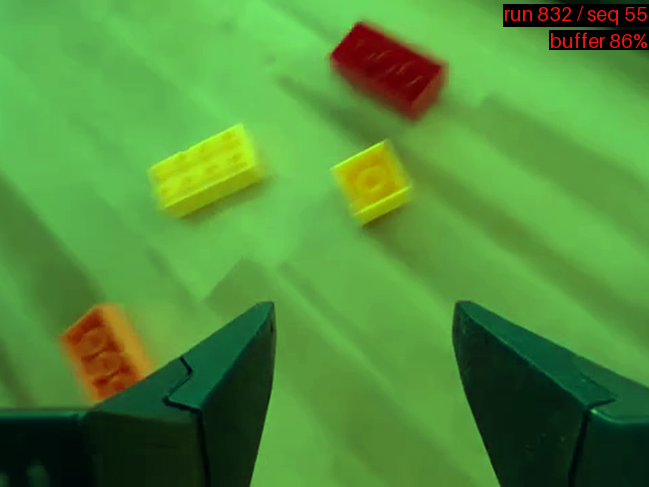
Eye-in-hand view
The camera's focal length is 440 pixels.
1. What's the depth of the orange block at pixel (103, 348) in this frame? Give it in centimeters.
Around 25 cm
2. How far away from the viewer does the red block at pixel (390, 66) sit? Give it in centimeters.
Around 26 cm
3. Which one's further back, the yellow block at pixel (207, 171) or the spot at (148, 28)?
The spot at (148, 28)
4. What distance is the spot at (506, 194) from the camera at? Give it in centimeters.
Around 24 cm
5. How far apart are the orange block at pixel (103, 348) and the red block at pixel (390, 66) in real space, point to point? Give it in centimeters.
Around 23 cm
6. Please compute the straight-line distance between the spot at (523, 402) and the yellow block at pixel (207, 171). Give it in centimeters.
Around 23 cm
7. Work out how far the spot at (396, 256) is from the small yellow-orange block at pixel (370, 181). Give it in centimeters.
Around 4 cm
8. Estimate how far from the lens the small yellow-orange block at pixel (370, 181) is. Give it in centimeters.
Around 24 cm
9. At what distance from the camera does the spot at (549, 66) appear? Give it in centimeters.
Around 26 cm
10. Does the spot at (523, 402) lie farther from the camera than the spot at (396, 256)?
No
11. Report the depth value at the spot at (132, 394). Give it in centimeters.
Around 6 cm
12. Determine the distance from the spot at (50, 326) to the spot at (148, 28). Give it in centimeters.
Around 23 cm
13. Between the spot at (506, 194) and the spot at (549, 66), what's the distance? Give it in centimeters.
Around 8 cm
